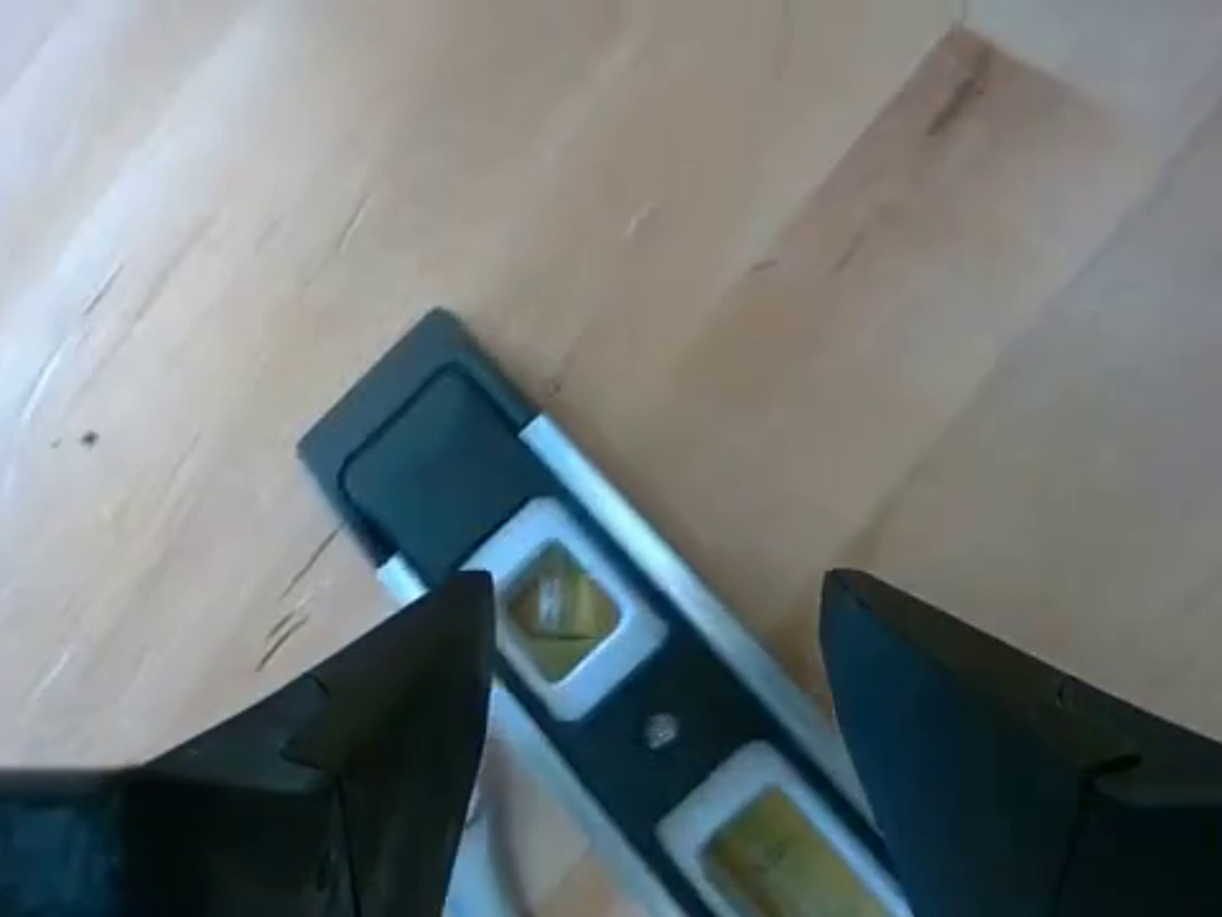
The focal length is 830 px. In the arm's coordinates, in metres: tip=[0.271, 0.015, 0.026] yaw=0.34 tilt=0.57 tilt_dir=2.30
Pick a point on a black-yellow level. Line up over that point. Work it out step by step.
Black-yellow level: pixel (535, 587)
Where the gripper would land: (697, 610)
Gap right in the image ≈ -0.027 m
Gap up in the image ≈ 0.003 m
Image right, in the arm's axes = (cos(yaw), sin(yaw)) = (cos(0.34), sin(0.34)) = (0.943, 0.333)
Image up, in the arm's axes = (-sin(yaw), cos(yaw)) = (-0.333, 0.943)
Move = gap right × image right + gap up × image up = -0.027 × (0.943, 0.333) + 0.003 × (-0.333, 0.943) = (-0.026, -0.006) m
Goal = tip + move = (0.271, 0.015) + (-0.026, -0.006) = (0.245, 0.009) m
Distance to move = √((-0.026)² + (-0.006)²) = 0.027 m
Lined up before moving (within 0.02 m)? 0.027 ≥ 0.02, so no
